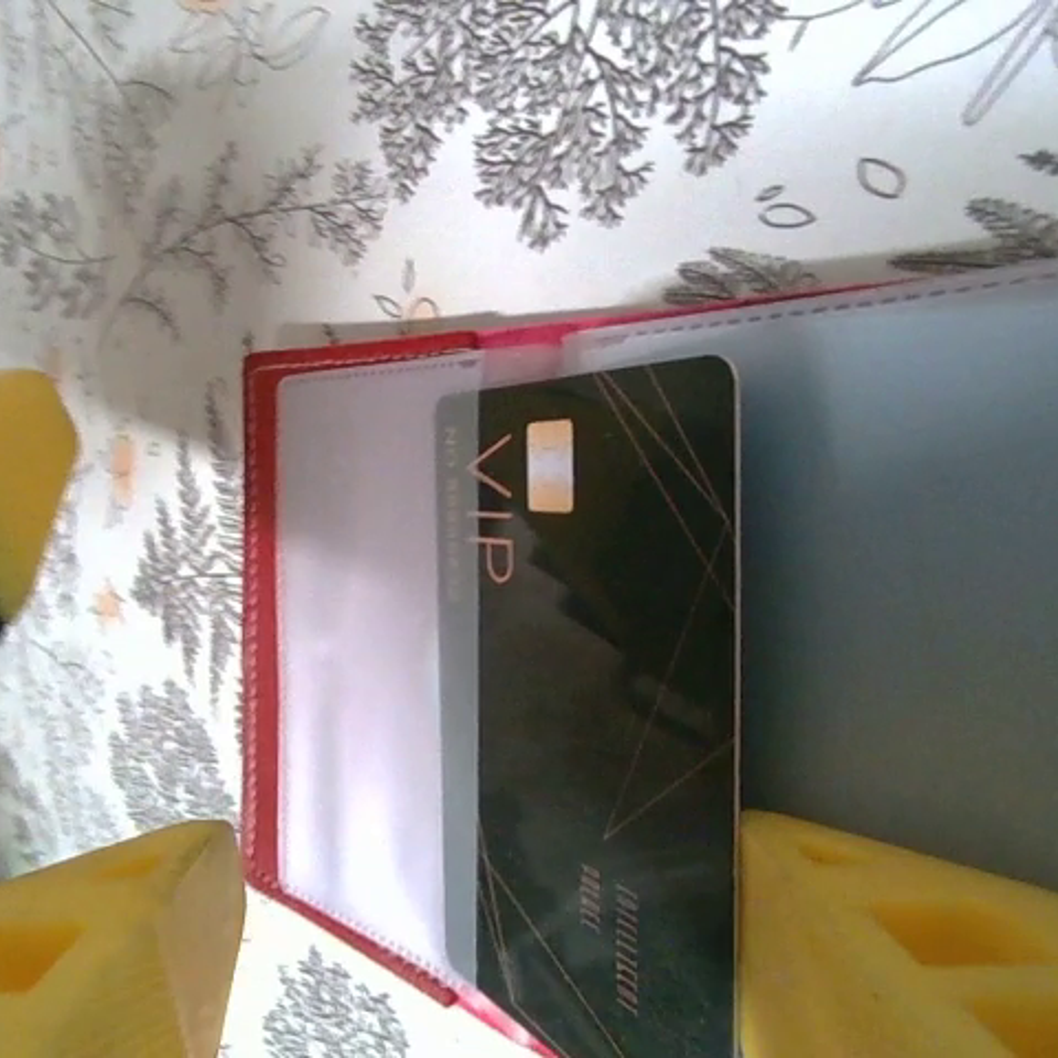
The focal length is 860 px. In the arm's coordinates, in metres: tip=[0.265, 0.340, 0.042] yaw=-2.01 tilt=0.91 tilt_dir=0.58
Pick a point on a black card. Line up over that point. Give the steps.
Black card: at (607, 706)
Going straight down, the gripper lands at: (577, 820)
Error right in the image ≈ 0.005 m
Error up in the image ≈ 0.015 m
Image right, in the arm's axes = (cos(yaw), sin(yaw)) = (cos(-2.01), sin(-2.01)) = (-0.425, -0.905)
Image up, in the arm's axes = (-sin(yaw), cos(yaw)) = (0.905, -0.425)
Move = error right · image right + error up · image up = 0.005 · (-0.425, -0.905) + 0.015 · (0.905, -0.425) = (0.011, -0.011) m
New position = tip + move = (0.265, 0.340) + (0.011, -0.011) = (0.276, 0.329) m
Length of the move = √(0.011² + (-0.011)²) = 0.016 m
Lined up already (within 0.02 m)? 0.016 < 0.02, so yes
